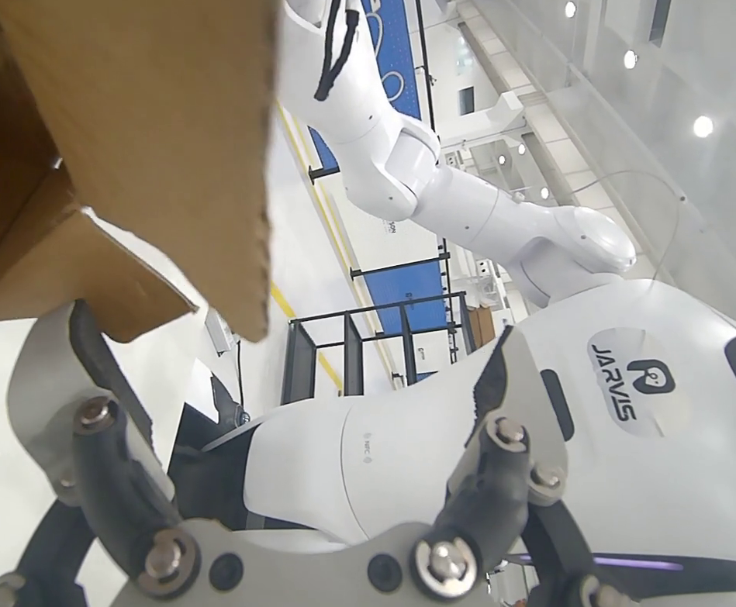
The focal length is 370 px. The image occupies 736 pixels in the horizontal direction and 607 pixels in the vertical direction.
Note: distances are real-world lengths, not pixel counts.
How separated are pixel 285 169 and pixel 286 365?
1585mm

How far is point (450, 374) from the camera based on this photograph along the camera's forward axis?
0.48 m

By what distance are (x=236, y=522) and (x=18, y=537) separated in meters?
0.42

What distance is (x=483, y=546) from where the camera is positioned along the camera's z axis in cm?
6.4

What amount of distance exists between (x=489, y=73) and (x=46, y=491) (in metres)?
6.60

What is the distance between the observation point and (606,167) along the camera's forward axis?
472.1cm

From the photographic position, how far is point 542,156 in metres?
5.25

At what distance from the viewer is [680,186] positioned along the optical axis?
3887mm

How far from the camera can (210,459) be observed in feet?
2.38

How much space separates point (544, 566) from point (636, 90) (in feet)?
17.43

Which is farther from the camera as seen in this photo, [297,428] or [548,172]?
[548,172]

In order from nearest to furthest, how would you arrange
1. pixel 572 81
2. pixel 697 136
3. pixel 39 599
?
pixel 39 599 < pixel 697 136 < pixel 572 81

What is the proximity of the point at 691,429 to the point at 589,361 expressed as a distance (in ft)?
0.28

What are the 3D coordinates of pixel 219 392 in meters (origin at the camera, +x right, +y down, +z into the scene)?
(-0.380, 0.230, 0.906)

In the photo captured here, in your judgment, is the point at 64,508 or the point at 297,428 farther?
the point at 297,428

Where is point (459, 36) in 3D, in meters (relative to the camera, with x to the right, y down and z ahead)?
(1.318, -3.836, 5.478)

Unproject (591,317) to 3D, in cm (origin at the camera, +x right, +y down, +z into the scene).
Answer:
(21.9, 1.4, 39.4)

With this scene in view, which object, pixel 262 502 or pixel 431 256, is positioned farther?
pixel 431 256

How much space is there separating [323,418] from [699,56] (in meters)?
4.59

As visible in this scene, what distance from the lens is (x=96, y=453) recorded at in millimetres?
66

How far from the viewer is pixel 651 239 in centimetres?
439.9

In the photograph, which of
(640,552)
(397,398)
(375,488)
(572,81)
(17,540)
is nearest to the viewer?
(17,540)

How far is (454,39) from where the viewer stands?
549.1cm
